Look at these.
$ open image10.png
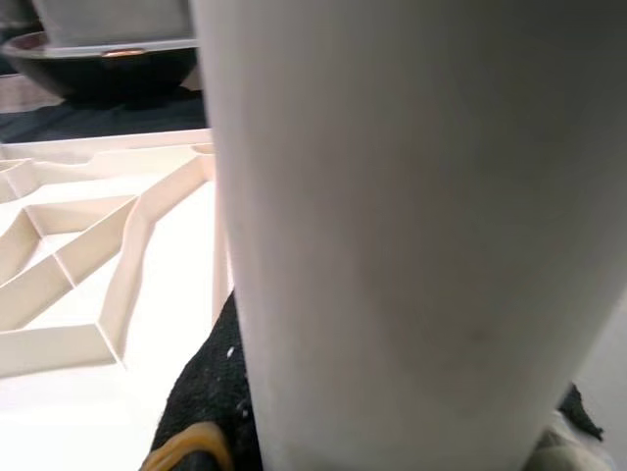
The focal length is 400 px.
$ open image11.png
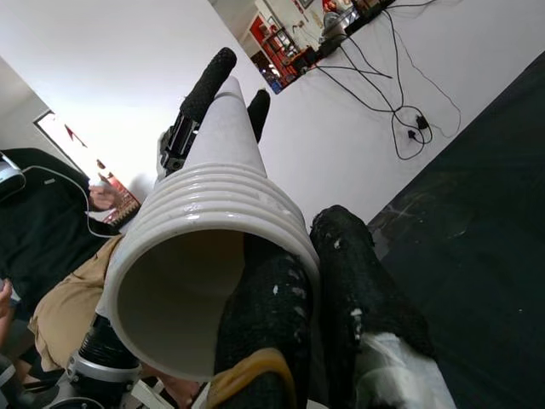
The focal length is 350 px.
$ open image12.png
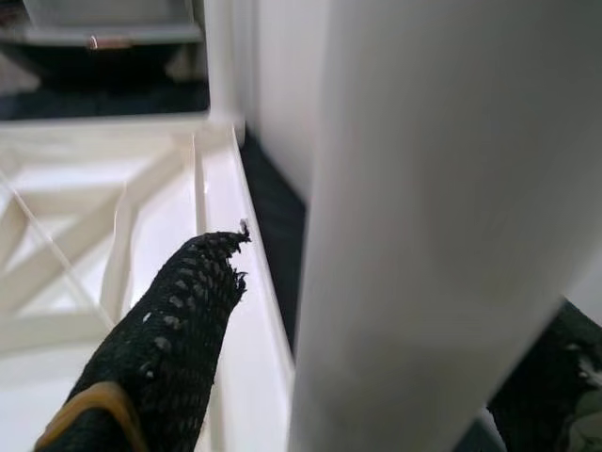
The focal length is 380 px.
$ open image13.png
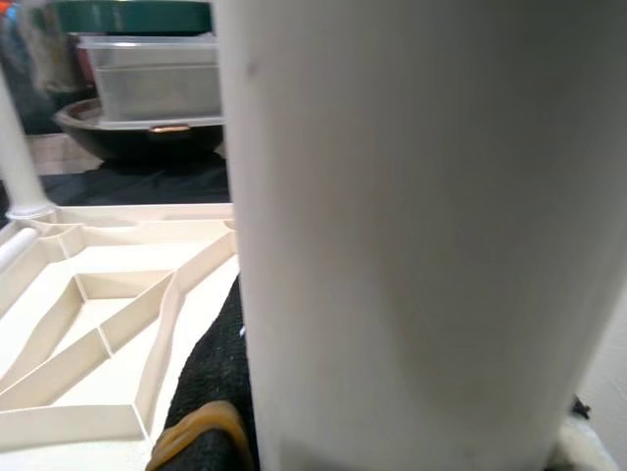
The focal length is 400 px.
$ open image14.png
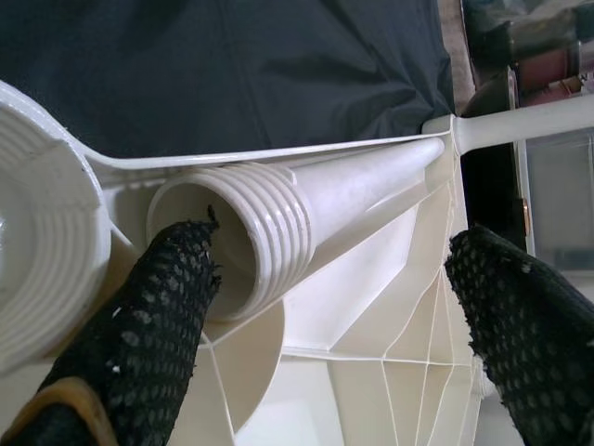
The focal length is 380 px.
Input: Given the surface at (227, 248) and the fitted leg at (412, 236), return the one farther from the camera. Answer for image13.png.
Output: the surface at (227, 248)
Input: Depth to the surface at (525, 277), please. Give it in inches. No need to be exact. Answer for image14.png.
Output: 3 inches
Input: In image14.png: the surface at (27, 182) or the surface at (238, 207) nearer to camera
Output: the surface at (27, 182)
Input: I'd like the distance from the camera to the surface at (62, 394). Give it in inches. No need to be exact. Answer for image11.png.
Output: 11 inches
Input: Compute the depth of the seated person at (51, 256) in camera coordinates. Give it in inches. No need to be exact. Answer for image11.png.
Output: 36 inches
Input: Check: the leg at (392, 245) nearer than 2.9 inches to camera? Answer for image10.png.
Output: yes
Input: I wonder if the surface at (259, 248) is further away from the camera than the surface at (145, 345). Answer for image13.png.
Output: no
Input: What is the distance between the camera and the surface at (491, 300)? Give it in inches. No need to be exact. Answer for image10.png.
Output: 2 inches
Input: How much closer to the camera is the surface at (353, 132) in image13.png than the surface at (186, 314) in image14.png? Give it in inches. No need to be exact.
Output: 1 inch
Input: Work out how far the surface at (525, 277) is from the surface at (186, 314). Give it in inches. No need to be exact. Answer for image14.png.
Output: 3 inches
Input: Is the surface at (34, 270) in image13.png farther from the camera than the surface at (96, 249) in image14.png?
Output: yes
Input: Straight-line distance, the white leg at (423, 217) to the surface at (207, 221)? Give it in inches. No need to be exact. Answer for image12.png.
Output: 12 inches
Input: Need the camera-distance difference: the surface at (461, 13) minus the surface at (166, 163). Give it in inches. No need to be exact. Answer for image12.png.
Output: -15 inches
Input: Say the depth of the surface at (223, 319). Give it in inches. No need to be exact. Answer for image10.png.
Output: 3 inches
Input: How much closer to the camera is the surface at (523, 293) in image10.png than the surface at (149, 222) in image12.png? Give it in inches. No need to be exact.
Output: 12 inches
